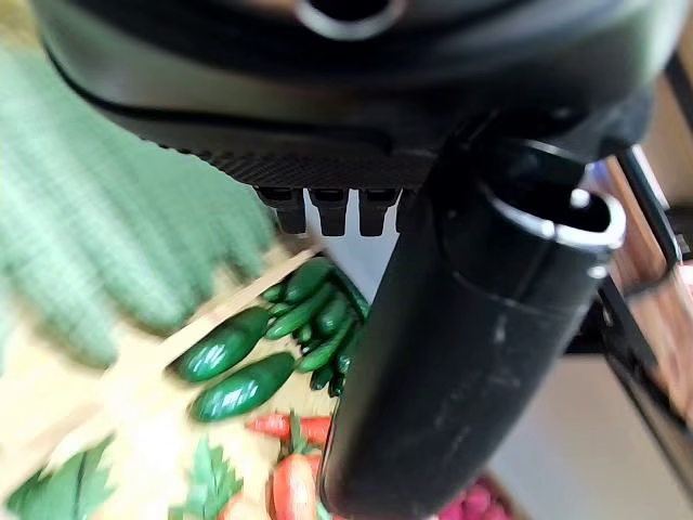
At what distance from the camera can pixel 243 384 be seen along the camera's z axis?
0.33m

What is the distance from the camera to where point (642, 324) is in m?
0.38

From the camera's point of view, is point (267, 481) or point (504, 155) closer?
point (504, 155)

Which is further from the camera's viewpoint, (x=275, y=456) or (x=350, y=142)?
(x=275, y=456)

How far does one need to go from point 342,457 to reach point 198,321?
27.8 cm

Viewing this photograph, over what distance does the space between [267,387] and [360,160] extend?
337 mm

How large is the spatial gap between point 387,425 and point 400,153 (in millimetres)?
56

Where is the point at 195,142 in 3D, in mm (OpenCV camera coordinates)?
(-33, -25, 65)

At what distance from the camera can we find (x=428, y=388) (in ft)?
0.21

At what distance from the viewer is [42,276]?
22.7cm

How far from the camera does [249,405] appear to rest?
0.33 m

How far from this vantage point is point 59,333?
0.23 metres

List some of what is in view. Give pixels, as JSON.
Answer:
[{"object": "cucumbers", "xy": [249, 388]}]

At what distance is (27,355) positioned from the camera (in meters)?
0.21

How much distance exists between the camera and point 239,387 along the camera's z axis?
324 mm

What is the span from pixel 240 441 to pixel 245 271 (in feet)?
0.69

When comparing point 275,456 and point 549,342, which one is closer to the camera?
point 549,342

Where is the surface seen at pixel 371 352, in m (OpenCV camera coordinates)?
(0.002, 0.018, 0.070)
